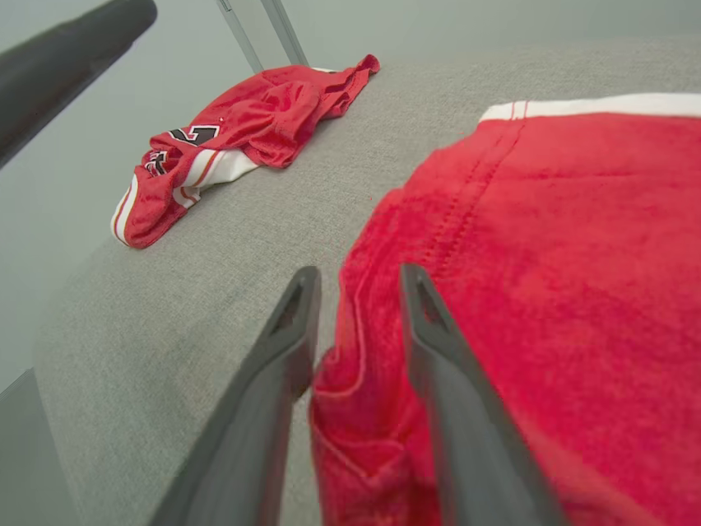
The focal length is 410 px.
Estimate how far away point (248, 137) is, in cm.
37.2
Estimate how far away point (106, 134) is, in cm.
81.7
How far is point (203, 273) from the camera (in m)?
0.290
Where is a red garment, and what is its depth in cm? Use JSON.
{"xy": [252, 129], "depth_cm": 37.4}
